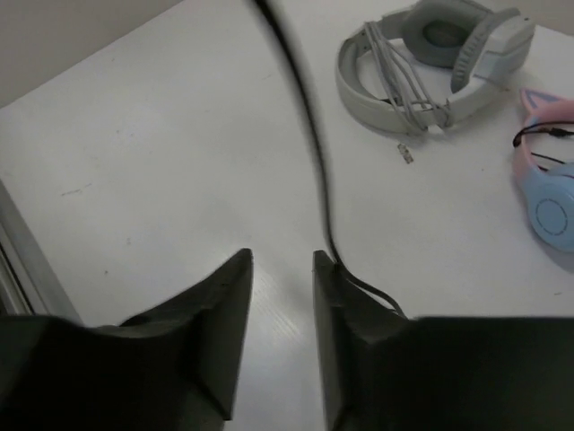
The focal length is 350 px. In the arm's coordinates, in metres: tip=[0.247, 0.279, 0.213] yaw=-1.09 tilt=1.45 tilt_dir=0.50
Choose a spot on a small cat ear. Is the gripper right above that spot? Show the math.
Small cat ear: at (534, 99)
Going straight down, the gripper lands at: (322, 354)
Offset right in the image: about 0.256 m
Offset up in the image: about 0.264 m
Image right, in the arm's axes = (cos(yaw), sin(yaw)) = (cos(-1.09), sin(-1.09)) = (0.462, -0.887)
Image up, in the arm's axes = (-sin(yaw), cos(yaw)) = (0.887, 0.462)
Move = offset right * image right + offset up * image up = 0.256 * (0.462, -0.887) + 0.264 * (0.887, 0.462) = (0.352, -0.105) m
Goal = tip + move = (0.247, 0.279) + (0.352, -0.105) = (0.599, 0.174) m
Length of the move = sqrt(0.352^2 + (-0.105)^2) = 0.367 m
Lined up (within 0.02 m)? 0.367 >= 0.02, so no
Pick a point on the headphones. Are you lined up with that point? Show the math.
Headphones: at (439, 40)
Going straight down, the gripper lands at: (322, 354)
Offset right in the image: about 0.171 m
Offset up in the image: about 0.374 m
Image right, in the arm's axes = (cos(yaw), sin(yaw)) = (cos(-1.09), sin(-1.09)) = (0.462, -0.887)
Image up, in the arm's axes = (-sin(yaw), cos(yaw)) = (0.887, 0.462)
Move = offset right * image right + offset up * image up = 0.171 * (0.462, -0.887) + 0.374 * (0.887, 0.462) = (0.411, 0.021) m
Goal = tip + move = (0.247, 0.279) + (0.411, 0.021) = (0.658, 0.300) m
Length of the move = sqrt(0.411^2 + 0.021^2) = 0.412 m
Lined up (within 0.02 m)? 0.412 >= 0.02, so no
